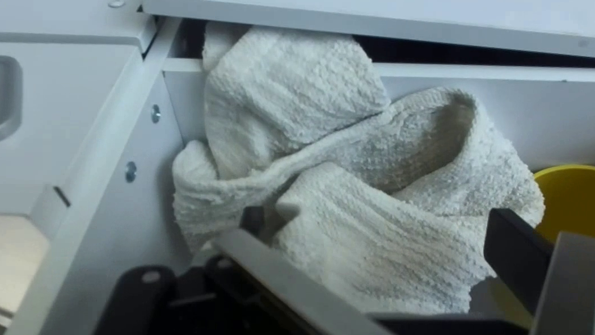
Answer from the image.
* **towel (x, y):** column 364, row 223
